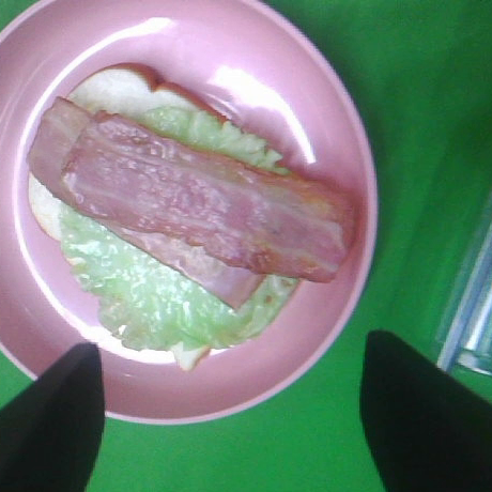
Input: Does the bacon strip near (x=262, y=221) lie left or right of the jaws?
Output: right
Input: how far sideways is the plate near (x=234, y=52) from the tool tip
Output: right by 0.008 m
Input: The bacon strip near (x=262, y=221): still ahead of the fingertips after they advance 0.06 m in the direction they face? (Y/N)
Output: Y
